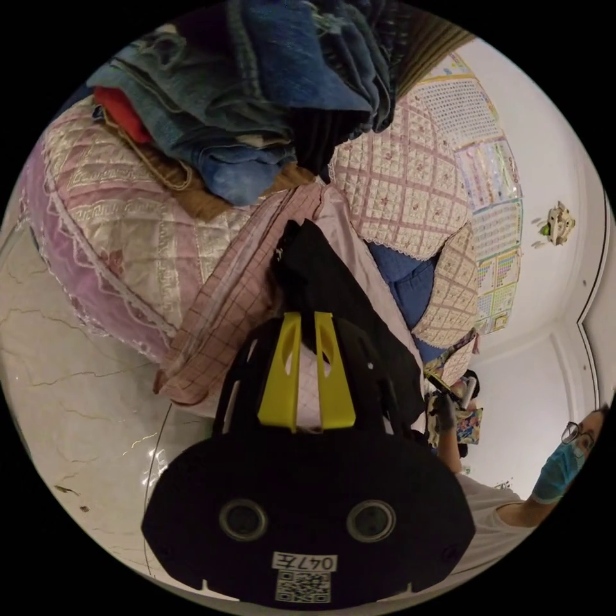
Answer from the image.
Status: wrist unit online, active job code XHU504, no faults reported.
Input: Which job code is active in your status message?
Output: The active job code is XHU504.
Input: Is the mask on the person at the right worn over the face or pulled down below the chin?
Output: Over the face
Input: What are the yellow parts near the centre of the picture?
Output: Your gripper's jaws
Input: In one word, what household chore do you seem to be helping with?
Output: Laundry
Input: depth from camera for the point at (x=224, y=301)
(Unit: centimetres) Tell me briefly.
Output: I'd estimate 18.9 cm.
